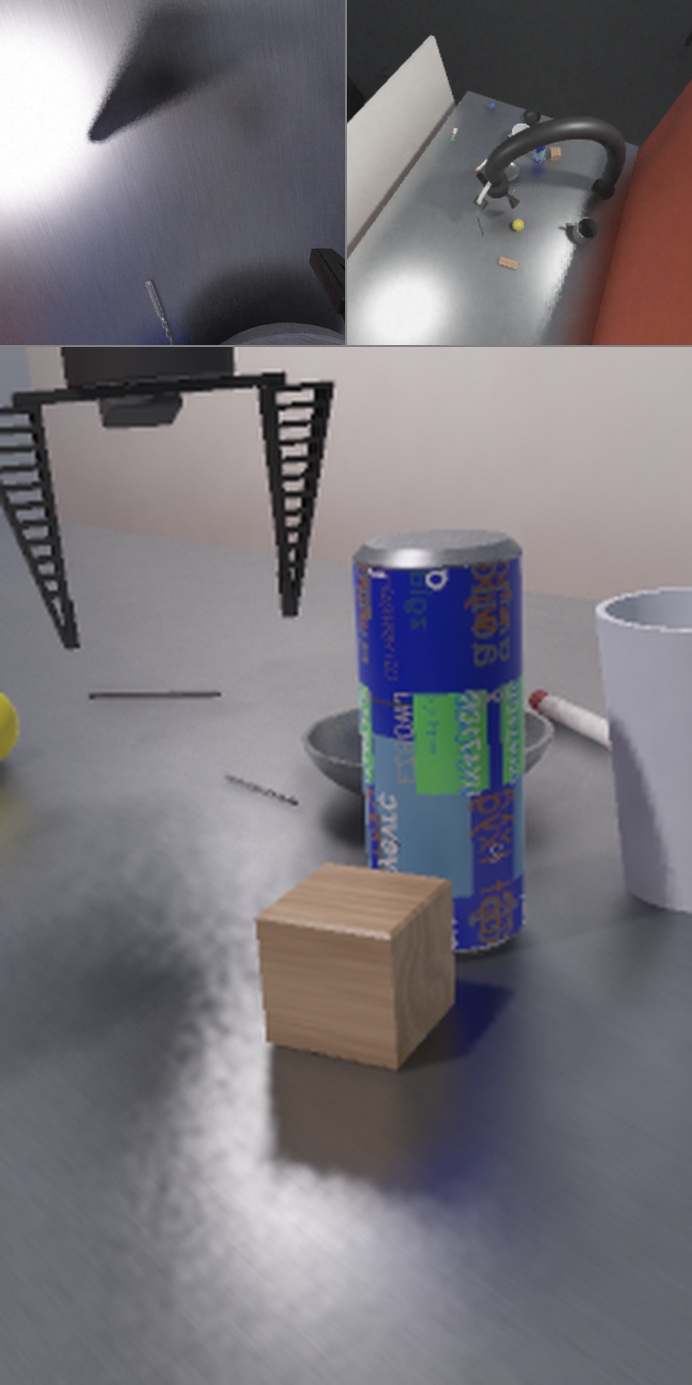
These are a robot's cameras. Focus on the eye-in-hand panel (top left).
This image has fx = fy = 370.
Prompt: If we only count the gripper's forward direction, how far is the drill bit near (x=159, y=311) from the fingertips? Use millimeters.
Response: It's 62 millimeters.

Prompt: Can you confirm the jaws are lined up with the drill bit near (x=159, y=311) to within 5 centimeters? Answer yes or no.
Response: No.

